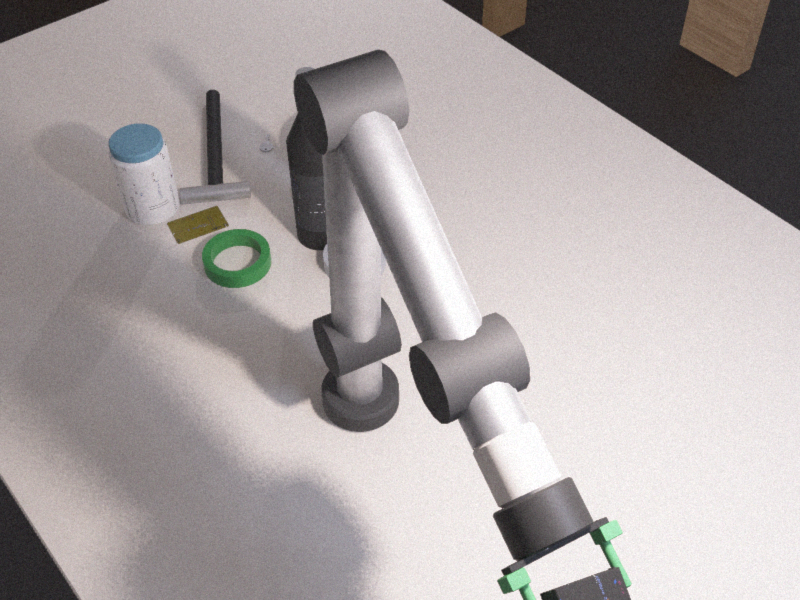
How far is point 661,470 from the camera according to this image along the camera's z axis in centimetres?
130.0

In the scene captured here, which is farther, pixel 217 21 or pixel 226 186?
pixel 217 21

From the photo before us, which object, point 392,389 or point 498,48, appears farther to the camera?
point 498,48

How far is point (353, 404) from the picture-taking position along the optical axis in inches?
52.40

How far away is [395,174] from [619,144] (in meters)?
0.89

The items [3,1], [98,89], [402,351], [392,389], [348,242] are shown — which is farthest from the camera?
[3,1]

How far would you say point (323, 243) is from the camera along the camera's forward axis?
1.56 m

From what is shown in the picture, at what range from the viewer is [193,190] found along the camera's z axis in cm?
162.5

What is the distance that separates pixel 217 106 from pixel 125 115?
16.8cm

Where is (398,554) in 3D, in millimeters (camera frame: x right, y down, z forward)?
(-2, 306, 1225)

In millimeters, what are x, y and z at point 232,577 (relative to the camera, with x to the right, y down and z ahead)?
(-199, 329, 1207)

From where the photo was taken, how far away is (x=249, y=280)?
1514 millimetres

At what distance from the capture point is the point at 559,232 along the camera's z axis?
5.218 feet

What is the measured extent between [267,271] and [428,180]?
0.32m

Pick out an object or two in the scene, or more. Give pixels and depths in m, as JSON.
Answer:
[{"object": "card", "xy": [197, 224], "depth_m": 1.609}]

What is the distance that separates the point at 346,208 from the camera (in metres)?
1.05

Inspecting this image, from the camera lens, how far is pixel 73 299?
150.7 centimetres

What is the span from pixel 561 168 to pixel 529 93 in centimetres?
20.8
